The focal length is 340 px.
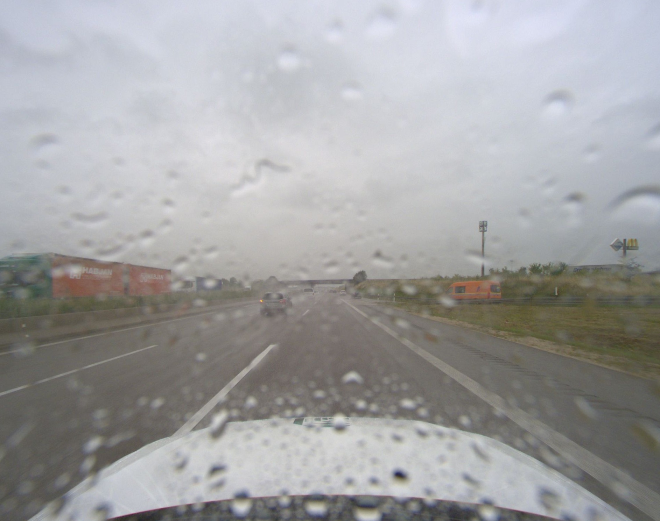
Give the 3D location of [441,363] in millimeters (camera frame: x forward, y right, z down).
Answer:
(6933, 2275, 2108)

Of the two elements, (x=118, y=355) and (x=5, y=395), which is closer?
(x=5, y=395)

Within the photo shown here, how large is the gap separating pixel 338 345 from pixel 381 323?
6639 mm

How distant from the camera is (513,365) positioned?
6.60m

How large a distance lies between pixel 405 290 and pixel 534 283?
27.2 meters

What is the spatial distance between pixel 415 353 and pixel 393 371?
1.92 m

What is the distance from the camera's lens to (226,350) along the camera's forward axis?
28.6ft

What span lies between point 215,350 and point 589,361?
8424 millimetres

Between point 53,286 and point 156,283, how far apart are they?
42.1ft

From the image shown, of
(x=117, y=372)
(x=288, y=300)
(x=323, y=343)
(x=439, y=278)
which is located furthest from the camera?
(x=439, y=278)

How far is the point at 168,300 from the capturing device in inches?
845

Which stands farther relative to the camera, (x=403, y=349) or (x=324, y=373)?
(x=403, y=349)

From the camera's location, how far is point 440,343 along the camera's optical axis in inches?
371

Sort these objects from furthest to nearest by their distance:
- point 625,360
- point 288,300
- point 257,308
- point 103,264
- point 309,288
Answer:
point 309,288 → point 103,264 → point 288,300 → point 257,308 → point 625,360

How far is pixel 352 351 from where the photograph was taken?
8.33m

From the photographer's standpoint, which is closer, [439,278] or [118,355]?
[118,355]

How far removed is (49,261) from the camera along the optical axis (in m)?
20.7

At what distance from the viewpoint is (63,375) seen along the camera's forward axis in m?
6.05

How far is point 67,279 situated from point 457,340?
78.8ft

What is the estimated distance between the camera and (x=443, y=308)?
27.4 m

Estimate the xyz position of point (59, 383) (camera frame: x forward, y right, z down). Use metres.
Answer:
(5.53, -4.69, 2.10)

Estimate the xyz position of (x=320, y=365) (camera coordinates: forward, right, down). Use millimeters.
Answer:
(6778, -209, 2123)

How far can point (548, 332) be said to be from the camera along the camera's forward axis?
43.7 feet
